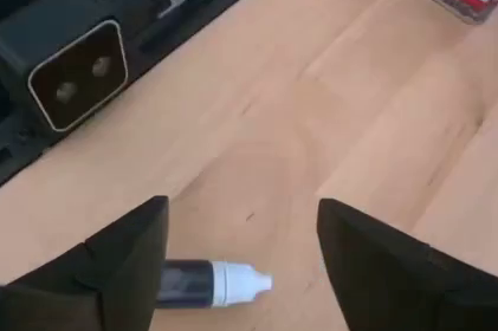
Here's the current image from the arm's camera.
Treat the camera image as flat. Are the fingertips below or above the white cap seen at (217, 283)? above
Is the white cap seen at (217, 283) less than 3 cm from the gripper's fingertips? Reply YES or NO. NO
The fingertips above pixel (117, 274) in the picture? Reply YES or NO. YES
